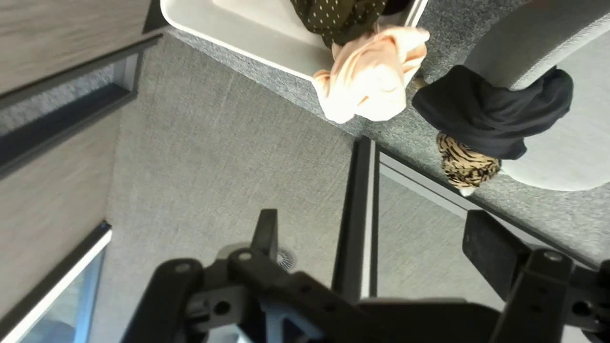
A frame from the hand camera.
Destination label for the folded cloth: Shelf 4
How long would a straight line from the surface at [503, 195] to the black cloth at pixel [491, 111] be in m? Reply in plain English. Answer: Around 1.1 metres, point to point.
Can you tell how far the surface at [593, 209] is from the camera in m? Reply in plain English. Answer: Approximately 1.5 metres.
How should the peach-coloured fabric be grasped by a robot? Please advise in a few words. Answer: Pinch a raised fold gently
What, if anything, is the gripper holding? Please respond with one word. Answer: Nothing
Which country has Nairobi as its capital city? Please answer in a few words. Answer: Kenya
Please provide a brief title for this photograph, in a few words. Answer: Assorted Fabrics Near a Robotic Gripper
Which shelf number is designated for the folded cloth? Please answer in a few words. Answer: Shelf 4
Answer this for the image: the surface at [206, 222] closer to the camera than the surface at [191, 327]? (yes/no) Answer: no
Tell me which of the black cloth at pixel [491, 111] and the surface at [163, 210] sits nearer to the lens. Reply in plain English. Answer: I'd say the black cloth at pixel [491, 111].
